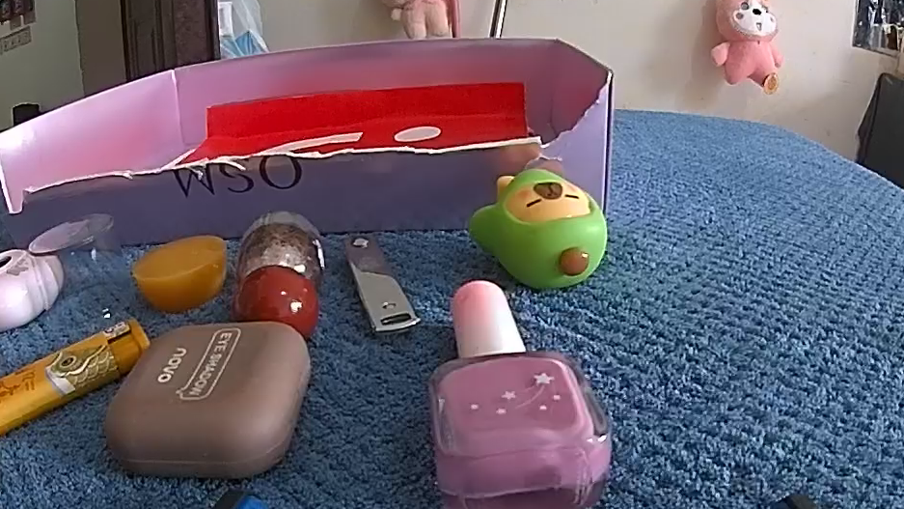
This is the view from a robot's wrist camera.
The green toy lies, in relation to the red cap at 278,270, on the right side of it in the image.
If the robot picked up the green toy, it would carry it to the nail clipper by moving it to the left in the frame.
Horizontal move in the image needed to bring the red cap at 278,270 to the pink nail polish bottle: right.
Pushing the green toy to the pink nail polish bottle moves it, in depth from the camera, closer
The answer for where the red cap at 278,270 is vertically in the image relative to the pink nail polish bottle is up.
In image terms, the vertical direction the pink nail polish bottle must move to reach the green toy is up.
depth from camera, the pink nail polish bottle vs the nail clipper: closer
